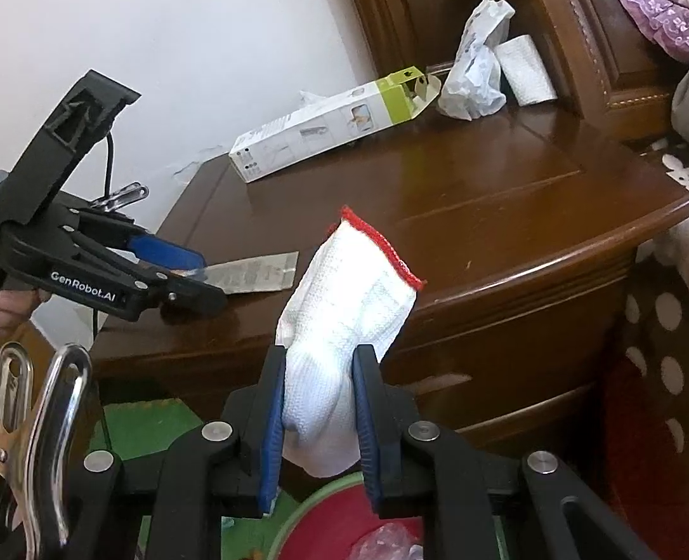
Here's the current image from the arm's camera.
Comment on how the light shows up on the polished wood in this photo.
The light leaves soft, pale reflections on the glossy wood, especially along its front edge.

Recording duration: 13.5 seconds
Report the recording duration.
13.5 seconds

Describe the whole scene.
A black gripper with blue-lined jaws holds a white knitted item with a red edge in front of dark brown wooden furniture. A carton, a plastic bag and a white roll sit on the furniture, and a second black gripper is at the left. A round red container with a green rim is partly visible below.

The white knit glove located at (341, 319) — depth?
roughly 123 millimetres

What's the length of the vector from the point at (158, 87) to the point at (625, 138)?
roughly 610 millimetres

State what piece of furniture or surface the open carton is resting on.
The open carton is resting on a dark brown, glossy wooden surface.

